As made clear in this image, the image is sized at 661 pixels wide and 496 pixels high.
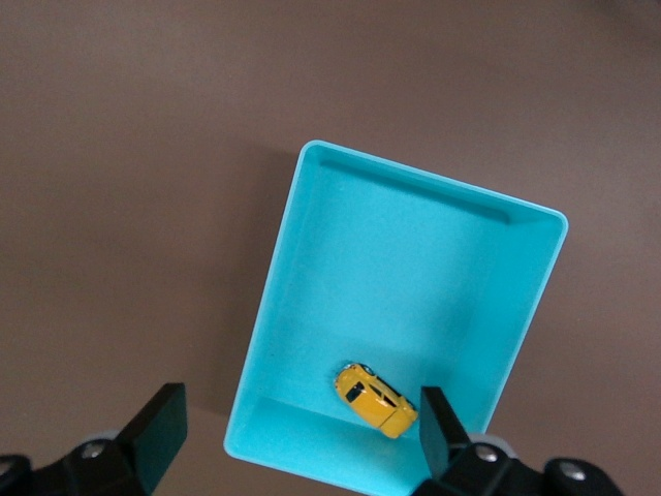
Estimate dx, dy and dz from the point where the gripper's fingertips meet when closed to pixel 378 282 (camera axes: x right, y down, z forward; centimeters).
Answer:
(6.3, -2.2, 29.8)

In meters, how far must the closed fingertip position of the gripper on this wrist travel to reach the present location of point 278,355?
0.332

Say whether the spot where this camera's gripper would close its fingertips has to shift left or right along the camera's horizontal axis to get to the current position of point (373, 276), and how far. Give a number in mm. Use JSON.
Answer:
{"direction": "right", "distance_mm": 57}

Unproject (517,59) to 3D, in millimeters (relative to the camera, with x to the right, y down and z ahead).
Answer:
(194, -200, 416)

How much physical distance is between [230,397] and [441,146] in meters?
0.389

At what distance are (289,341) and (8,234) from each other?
0.355 m

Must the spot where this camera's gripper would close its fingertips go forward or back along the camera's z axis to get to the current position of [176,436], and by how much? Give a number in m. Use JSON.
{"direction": "back", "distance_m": 0.022}

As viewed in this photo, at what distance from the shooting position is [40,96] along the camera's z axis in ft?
1.440

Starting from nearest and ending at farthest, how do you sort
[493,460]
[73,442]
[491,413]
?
1. [493,460]
2. [491,413]
3. [73,442]

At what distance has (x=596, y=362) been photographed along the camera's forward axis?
1.537 feet

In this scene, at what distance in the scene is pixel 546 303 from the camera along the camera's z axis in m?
0.459

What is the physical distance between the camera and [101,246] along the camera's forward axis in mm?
465

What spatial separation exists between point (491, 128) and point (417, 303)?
20.9 cm

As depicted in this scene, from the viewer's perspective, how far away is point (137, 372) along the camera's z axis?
0.492 m

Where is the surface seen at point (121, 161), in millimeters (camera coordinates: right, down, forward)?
(-239, -99, 448)

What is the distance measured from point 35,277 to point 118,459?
47.6 centimetres

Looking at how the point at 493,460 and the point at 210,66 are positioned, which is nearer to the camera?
the point at 493,460

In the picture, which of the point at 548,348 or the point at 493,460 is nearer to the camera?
the point at 493,460

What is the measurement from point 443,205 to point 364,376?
215mm

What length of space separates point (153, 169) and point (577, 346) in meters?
0.531

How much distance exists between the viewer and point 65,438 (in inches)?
20.14

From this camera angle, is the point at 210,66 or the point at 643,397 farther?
the point at 643,397

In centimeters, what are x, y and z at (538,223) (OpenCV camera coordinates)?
(19.7, -2.5, 38.1)

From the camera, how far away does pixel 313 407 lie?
495mm

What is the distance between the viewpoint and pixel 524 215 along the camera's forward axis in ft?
1.289

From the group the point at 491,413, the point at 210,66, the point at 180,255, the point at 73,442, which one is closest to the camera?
the point at 491,413

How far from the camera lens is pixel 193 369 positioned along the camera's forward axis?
489mm
